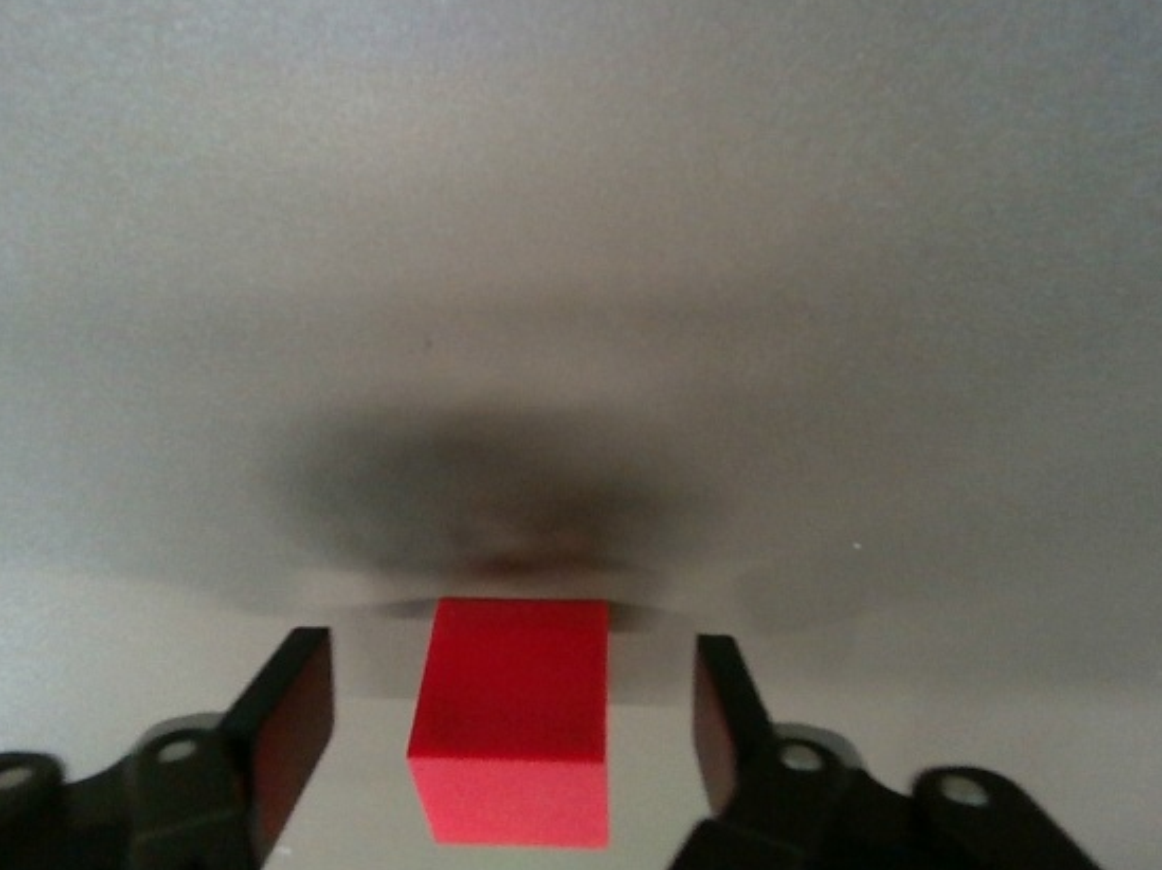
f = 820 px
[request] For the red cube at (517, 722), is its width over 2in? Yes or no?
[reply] No
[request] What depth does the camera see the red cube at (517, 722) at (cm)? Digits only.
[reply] 13.2
